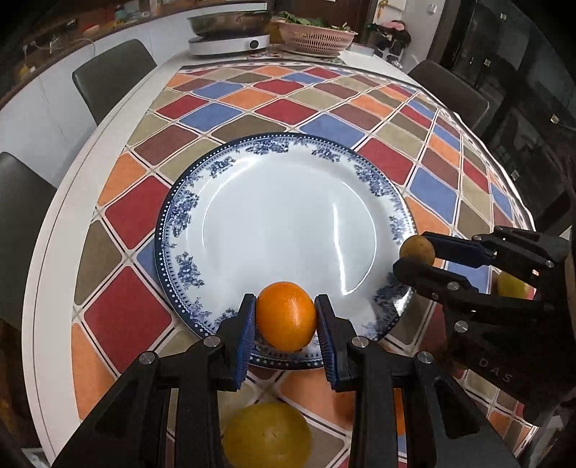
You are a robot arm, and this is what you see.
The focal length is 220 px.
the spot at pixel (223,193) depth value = 7 in
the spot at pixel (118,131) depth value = 10 in
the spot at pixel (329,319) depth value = 4 in
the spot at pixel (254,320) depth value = 4 in
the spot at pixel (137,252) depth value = 6 in
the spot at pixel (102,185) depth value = 7 in
